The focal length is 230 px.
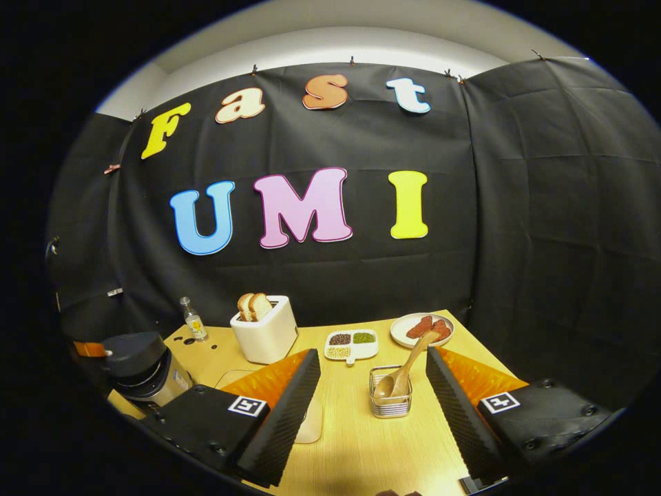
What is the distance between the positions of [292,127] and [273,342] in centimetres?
88.9

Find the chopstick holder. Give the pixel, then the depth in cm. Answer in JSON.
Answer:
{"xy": [390, 399], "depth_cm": 29.2}

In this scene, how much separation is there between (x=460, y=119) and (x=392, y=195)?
2.245 ft

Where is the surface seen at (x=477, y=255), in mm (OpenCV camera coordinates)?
(706, 41, 900)

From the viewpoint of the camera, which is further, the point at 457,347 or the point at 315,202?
the point at 315,202

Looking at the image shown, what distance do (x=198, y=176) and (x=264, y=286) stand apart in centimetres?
60.8

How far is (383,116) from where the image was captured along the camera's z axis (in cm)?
81.1

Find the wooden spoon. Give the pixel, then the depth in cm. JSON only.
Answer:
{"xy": [404, 375], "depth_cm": 33.1}

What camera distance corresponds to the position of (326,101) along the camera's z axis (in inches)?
31.06

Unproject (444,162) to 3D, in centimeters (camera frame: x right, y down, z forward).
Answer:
(50.3, -45.8, 84.7)

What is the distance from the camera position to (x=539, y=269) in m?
0.576

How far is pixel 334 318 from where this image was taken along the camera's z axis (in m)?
0.890

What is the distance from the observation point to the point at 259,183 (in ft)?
2.634

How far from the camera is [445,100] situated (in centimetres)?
81.4

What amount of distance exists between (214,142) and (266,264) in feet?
2.160

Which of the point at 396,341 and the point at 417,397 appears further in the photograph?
the point at 396,341

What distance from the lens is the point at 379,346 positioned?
59.0 cm

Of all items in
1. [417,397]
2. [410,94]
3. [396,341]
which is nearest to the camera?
[417,397]

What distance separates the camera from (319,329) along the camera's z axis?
75.4 centimetres
